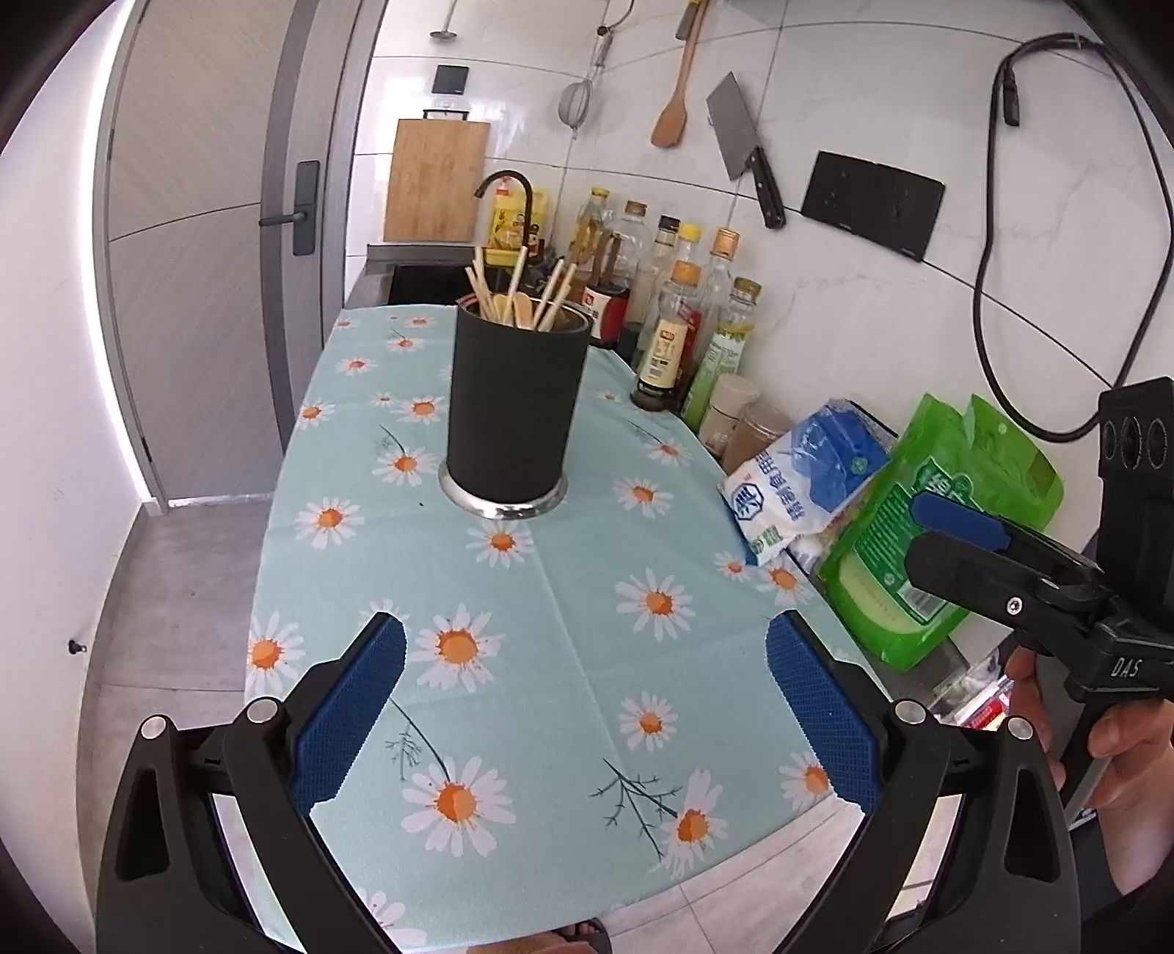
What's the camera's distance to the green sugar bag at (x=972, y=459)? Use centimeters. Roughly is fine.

~26 centimeters

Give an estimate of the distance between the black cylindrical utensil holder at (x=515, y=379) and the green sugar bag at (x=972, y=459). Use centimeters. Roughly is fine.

~36 centimeters

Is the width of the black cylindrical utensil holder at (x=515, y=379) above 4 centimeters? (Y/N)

Y

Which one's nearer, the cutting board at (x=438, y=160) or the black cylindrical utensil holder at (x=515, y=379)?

The black cylindrical utensil holder

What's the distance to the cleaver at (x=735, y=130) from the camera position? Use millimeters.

~461 millimeters

